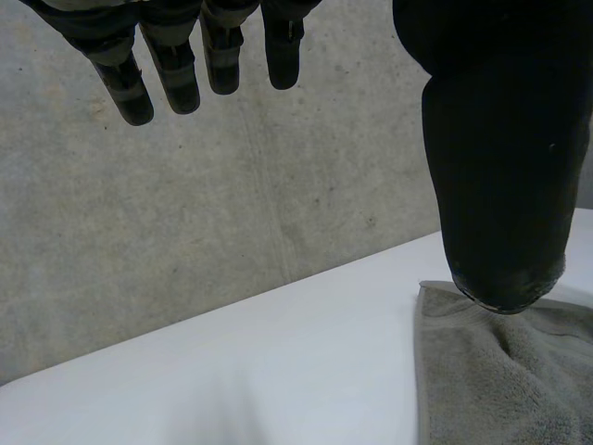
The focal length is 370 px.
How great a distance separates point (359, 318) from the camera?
0.56 meters

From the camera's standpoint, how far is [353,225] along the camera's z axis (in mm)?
796

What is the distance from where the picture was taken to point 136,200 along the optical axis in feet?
2.12

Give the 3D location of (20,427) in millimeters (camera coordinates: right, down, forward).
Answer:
(-369, 270, 483)

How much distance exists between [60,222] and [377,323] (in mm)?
546

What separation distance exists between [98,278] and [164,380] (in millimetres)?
243

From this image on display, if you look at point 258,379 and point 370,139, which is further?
point 370,139

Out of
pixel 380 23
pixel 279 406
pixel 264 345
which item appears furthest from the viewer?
pixel 380 23

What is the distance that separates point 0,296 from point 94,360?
185mm

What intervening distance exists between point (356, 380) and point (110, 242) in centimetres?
47.9

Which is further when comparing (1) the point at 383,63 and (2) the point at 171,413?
(1) the point at 383,63

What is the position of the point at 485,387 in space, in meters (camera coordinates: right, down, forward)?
(0.188, 0.162, 0.362)

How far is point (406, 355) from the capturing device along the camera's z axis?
452mm

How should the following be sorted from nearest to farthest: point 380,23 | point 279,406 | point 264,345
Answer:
point 279,406, point 264,345, point 380,23

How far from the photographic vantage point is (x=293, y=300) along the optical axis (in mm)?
677

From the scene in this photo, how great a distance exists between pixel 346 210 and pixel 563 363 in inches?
18.88

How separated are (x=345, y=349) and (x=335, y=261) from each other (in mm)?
314

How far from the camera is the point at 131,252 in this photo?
65.5cm

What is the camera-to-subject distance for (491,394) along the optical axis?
1.153 feet

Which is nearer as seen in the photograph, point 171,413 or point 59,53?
point 171,413

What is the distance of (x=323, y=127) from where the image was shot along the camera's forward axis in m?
0.74

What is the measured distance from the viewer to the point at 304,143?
0.73 metres

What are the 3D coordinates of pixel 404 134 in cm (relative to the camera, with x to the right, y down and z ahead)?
(23.7, -20.1, 80.3)
